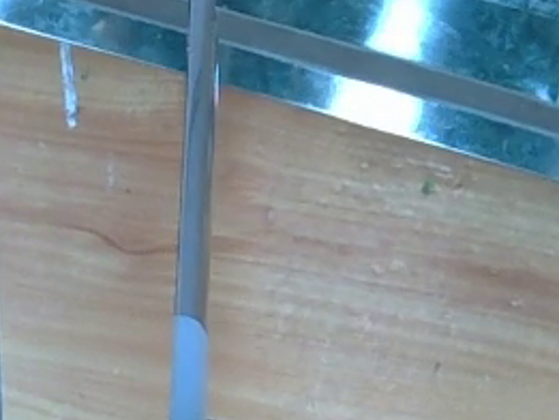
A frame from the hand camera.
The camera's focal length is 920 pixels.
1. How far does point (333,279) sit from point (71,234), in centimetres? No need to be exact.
8 cm
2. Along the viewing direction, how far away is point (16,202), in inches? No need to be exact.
11 in
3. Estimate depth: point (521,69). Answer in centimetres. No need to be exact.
27 cm
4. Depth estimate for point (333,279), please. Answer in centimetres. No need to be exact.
28 cm
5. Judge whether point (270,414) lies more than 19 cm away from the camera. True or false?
True
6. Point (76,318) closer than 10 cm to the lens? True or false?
False
